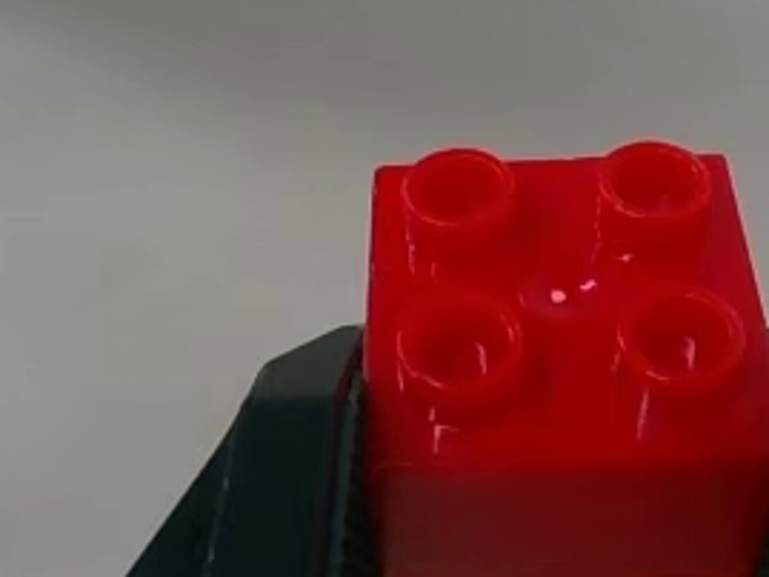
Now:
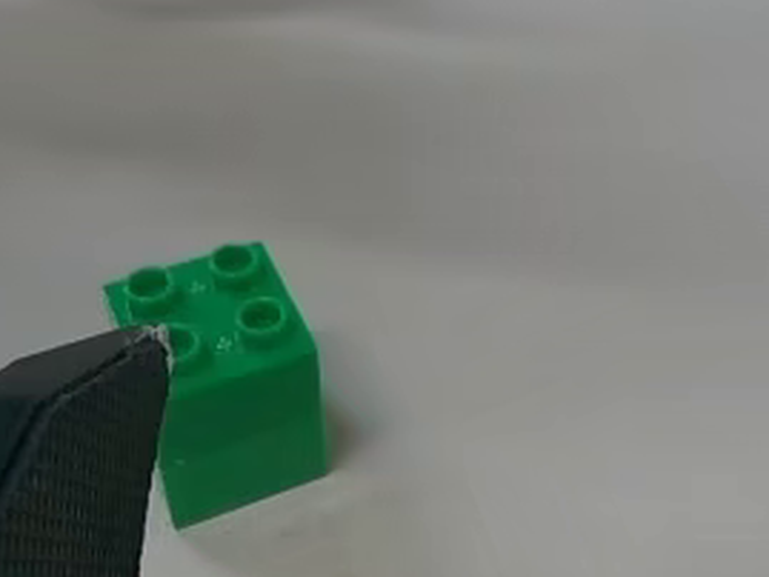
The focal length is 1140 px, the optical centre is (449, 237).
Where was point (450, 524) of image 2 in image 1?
hidden
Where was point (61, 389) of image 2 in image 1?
on the gripper
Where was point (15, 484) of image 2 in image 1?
on the gripper
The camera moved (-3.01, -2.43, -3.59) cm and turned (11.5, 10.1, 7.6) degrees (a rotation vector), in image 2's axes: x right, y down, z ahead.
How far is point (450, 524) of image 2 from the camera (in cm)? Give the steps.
Match in image 1: hidden, so can't triangulate
Depth by eye ≈ 20.3 cm
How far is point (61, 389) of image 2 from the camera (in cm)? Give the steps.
Match in image 1: it moves with the camera, so can't triangulate
Depth by eye ≈ 7.7 cm
